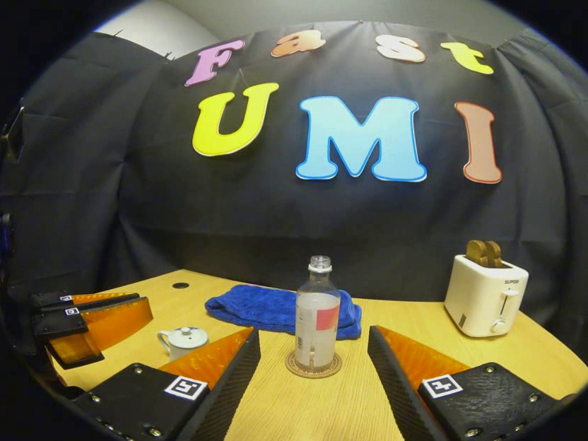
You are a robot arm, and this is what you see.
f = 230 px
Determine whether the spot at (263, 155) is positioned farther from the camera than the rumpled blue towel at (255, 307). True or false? True
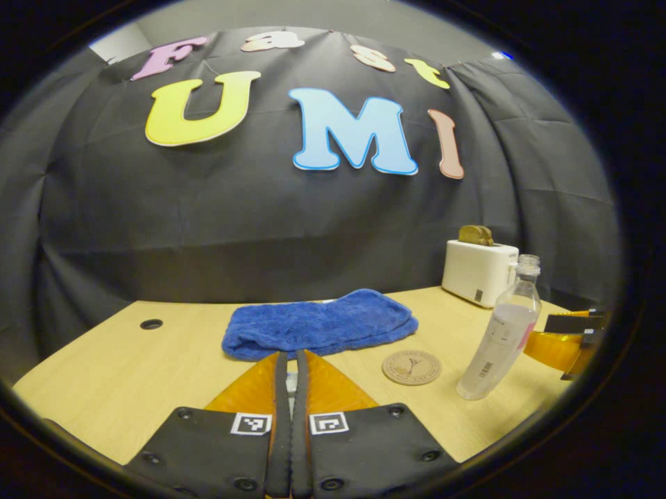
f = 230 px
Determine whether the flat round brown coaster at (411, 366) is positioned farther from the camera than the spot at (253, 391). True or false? True
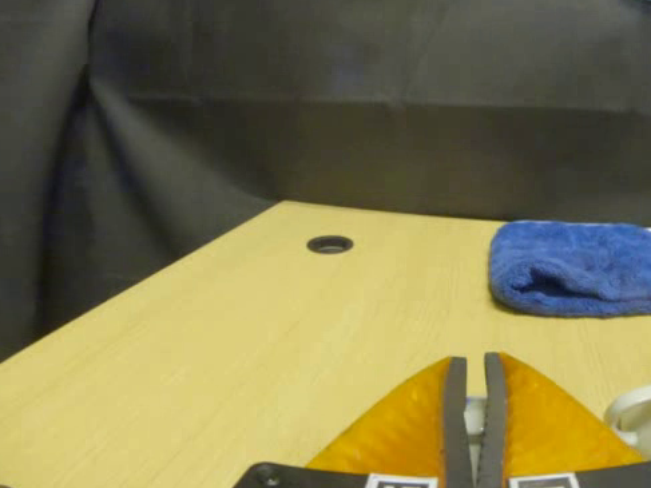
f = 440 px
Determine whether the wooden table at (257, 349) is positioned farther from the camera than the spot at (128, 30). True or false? False
